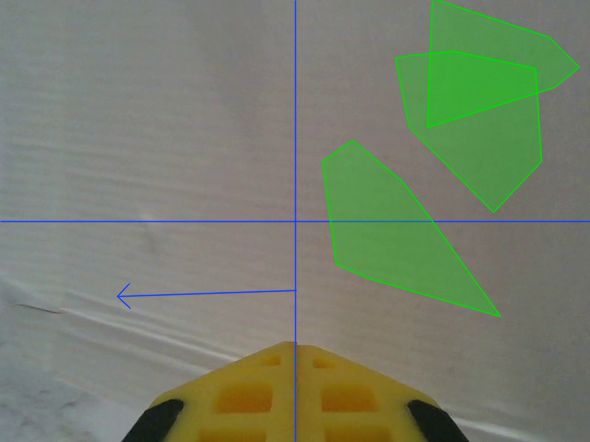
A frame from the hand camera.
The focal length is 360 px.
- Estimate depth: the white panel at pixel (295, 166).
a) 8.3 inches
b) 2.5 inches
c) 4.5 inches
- c) 4.5 inches
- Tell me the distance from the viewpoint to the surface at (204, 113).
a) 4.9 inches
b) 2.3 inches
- a) 4.9 inches
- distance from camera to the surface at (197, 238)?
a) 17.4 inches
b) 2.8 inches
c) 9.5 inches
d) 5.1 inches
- d) 5.1 inches
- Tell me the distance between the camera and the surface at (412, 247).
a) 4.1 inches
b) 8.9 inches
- a) 4.1 inches
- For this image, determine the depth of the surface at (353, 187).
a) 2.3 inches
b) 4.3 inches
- b) 4.3 inches
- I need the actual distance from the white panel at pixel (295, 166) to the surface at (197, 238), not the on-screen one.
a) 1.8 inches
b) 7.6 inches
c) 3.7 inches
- a) 1.8 inches
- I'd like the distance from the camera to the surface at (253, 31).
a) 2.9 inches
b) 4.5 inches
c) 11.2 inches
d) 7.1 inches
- b) 4.5 inches
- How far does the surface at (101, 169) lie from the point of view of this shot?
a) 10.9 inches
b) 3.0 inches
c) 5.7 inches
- c) 5.7 inches
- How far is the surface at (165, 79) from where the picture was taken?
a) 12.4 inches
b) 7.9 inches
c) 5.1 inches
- c) 5.1 inches
